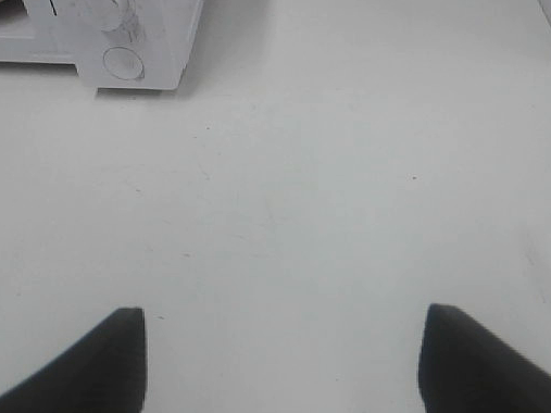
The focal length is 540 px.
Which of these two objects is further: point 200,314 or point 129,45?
point 129,45

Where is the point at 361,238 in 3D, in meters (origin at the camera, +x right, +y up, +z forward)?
(0.068, -0.025, 0.430)

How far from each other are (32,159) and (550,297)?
44.0cm

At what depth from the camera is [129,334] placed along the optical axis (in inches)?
4.20

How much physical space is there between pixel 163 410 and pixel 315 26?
17.59 inches

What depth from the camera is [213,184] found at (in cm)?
46.8

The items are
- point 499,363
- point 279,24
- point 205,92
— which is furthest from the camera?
point 279,24

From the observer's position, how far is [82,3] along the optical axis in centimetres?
43.8

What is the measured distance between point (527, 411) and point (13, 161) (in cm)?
49.6

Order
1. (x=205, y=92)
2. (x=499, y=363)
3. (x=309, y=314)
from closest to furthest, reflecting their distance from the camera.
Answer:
(x=499, y=363) < (x=309, y=314) < (x=205, y=92)

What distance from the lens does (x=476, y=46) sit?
1.952ft

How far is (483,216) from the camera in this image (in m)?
0.442

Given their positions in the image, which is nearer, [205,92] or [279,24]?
[205,92]

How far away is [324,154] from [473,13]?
0.297m

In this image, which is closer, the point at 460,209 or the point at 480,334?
the point at 480,334

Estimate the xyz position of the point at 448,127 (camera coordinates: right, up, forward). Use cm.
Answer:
(16.3, 7.4, 51.1)

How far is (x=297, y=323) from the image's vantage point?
0.384m

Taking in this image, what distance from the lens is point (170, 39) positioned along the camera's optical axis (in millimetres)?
482

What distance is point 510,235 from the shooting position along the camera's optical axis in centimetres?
43.1

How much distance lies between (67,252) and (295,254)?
0.176m

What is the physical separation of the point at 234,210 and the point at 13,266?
172mm

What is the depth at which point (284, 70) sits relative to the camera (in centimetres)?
57.0

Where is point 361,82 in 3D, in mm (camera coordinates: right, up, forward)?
(88, 128, 556)
